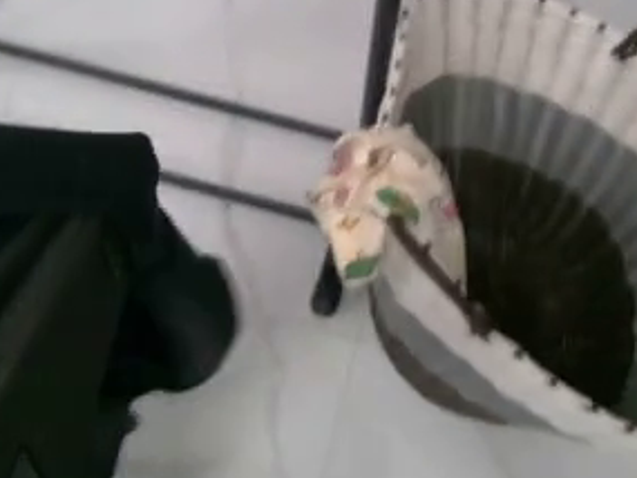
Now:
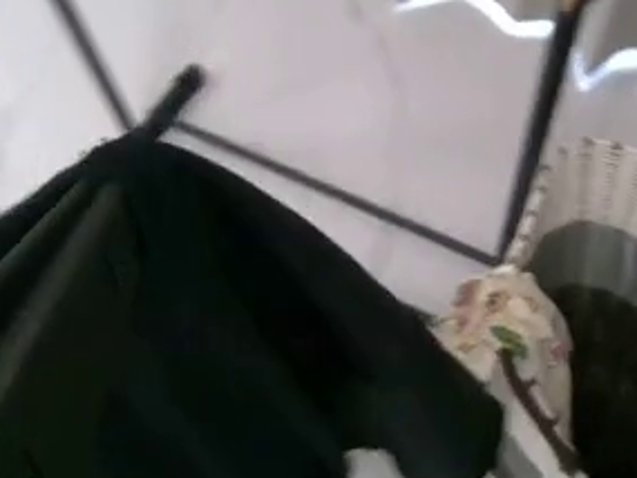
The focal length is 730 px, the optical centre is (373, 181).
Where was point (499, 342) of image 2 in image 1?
[386, 208]
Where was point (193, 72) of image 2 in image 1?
out of view
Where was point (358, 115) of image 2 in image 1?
[182, 2]
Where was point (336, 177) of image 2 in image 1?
[168, 75]
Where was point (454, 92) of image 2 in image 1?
out of view
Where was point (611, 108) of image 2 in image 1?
out of view
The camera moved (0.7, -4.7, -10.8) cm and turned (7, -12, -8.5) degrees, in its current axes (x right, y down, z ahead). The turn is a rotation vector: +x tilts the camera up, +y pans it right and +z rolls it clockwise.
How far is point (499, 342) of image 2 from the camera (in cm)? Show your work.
Same point in image 1: (386, 208)
Lens distortion: small
Corrected for the turn = (386, 208) rotated by (-7, 12, 8.5) degrees = (531, 313)
Shift in x = 531 − 499 = 32 px
Pixels from centre = 531 − 373 = 158 px
Depth = (focal length × move right − pixels from centre × move ahead) ÷ shift = (730 × 0.7 − 158 × (-10.8)) ÷ 32 = (511 − (-1706.4)) ÷ 32 = 2217.4 ÷ 32 = 69.3 cm
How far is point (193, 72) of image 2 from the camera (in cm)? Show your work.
Same point in image 1: out of view, so can't triangulate
Depth by eye ≈ 144.6 cm
